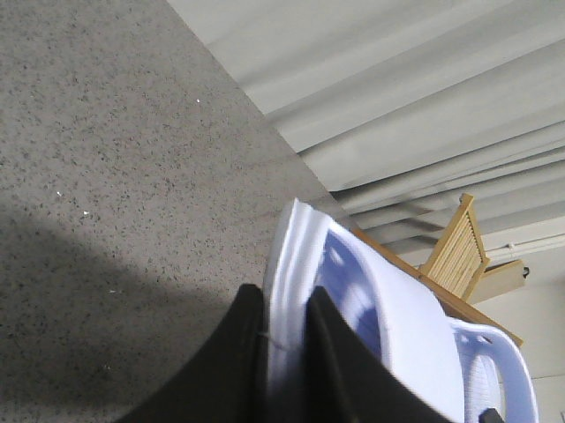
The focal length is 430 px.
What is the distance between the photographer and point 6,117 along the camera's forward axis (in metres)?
0.288

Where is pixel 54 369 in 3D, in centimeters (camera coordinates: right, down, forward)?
(-14.0, 10.7, 26.9)

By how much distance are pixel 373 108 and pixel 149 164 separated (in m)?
0.435

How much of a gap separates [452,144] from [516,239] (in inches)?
23.23

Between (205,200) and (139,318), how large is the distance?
167 mm

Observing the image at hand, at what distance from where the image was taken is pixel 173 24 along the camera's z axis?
52.9cm

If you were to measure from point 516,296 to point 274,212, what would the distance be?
4.826 ft

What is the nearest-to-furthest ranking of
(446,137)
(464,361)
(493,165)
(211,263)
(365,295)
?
1. (365,295)
2. (464,361)
3. (211,263)
4. (446,137)
5. (493,165)

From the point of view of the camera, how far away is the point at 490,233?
121.5 centimetres

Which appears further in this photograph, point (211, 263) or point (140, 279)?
point (211, 263)

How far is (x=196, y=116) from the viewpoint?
51.5 cm

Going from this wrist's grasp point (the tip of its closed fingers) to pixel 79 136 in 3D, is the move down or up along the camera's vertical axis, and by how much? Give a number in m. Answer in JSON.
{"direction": "up", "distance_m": 0.078}

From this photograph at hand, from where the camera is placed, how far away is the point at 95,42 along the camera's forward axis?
0.389m

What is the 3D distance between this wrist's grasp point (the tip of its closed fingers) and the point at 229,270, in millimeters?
377

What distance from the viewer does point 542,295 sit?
1.689 metres

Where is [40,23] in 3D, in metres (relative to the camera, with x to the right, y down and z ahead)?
(-0.186, -0.131, 0.337)

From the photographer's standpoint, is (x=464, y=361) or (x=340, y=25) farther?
(x=340, y=25)

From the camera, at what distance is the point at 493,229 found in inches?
47.26

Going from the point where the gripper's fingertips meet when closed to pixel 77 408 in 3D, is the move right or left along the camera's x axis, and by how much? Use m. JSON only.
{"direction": "left", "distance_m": 0.128}

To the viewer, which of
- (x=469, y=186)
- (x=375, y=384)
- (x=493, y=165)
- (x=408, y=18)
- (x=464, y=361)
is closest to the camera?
(x=375, y=384)

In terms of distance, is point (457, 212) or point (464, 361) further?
point (457, 212)

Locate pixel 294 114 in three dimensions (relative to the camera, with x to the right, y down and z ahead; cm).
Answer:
(2.0, -13.9, 75.4)

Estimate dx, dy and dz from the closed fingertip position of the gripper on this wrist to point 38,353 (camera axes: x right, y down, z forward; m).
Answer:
(-0.145, 0.062, 0.146)

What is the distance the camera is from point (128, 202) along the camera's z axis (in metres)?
0.368

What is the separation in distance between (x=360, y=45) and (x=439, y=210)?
0.630 metres

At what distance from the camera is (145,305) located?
0.352 meters

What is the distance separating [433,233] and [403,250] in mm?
113
